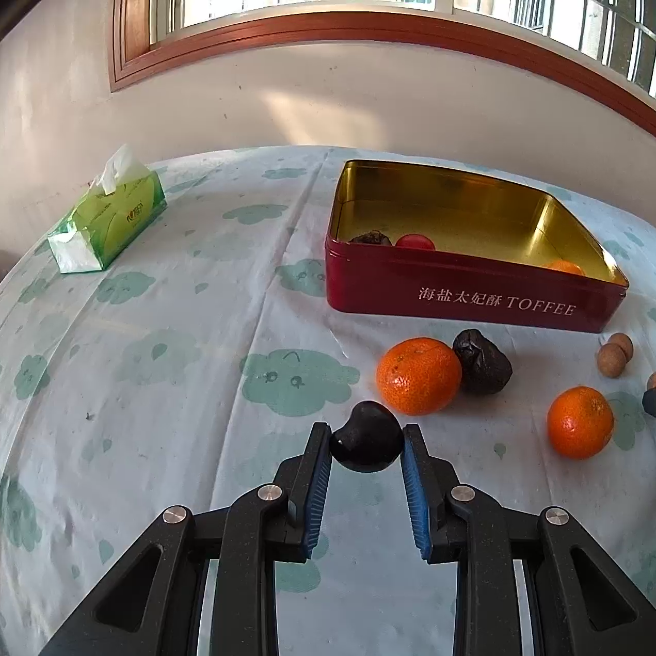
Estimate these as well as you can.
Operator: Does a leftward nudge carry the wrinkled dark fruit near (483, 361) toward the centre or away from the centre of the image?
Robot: Toward the centre
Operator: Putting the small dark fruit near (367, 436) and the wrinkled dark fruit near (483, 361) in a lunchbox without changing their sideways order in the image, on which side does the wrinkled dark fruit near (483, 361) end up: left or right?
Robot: Right
